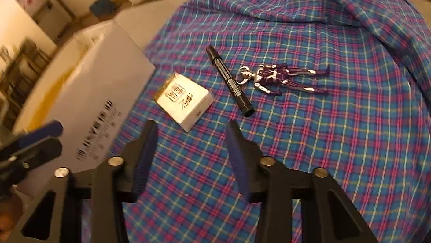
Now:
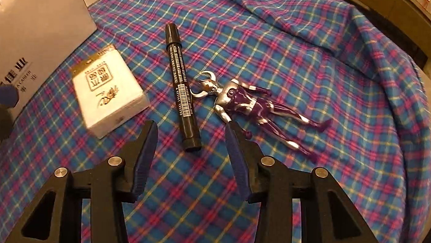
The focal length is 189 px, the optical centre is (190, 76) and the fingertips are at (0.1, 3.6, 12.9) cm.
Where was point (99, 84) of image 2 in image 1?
[178, 96]
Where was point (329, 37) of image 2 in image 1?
[315, 12]
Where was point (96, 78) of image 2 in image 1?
[174, 94]
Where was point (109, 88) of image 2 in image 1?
[186, 96]
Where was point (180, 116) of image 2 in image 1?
[235, 97]
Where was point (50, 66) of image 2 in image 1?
[129, 104]
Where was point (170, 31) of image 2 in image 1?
[210, 51]
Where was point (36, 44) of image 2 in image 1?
[116, 89]
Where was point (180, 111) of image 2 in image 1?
[234, 94]
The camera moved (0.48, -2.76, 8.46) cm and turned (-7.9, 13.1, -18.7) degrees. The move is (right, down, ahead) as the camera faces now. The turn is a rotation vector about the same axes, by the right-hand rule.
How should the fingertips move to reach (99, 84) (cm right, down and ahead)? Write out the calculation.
Match in image 1: (178, 96)
Lens distortion: too large to triangulate
Depth by eye ≈ 14.2 cm
Right of the camera ≈ -7.6 cm
Down from the camera ≈ 0.7 cm
From the fingertips = (right, down, depth) - fingertips = (-7.6, 0.7, 14.2) - (0.1, 3.6, 12.9) = (-7.7, -2.9, 1.3) cm
Between the fingers? no
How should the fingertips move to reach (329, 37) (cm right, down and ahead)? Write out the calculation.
Match in image 1: (315, 12)
Lens distortion: too large to triangulate
Depth by eye ≈ 15.5 cm
Right of the camera ≈ 14.5 cm
Down from the camera ≈ -4.1 cm
From the fingertips = (right, down, depth) - fingertips = (14.5, -4.1, 15.5) - (0.1, 3.6, 12.9) = (14.4, -7.7, 2.6) cm
Between the fingers? no
